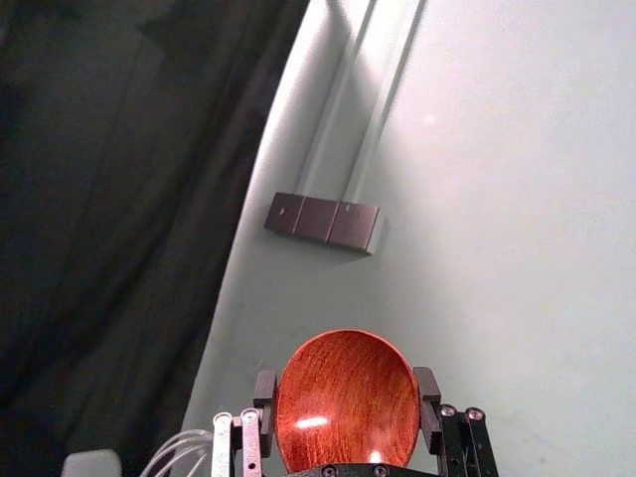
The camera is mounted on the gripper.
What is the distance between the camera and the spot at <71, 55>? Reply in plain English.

I'd say 658 millimeters.

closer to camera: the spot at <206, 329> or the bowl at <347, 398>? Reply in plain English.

the bowl at <347, 398>

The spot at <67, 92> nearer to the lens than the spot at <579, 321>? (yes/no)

no

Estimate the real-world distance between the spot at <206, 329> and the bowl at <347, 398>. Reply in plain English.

My estimate is 770 millimeters.

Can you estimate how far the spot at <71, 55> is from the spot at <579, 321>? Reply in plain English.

Somewhere around 906 millimeters.

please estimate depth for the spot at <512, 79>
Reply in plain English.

Approximately 687 millimeters.

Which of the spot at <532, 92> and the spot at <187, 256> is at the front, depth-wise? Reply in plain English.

It's the spot at <532, 92>.

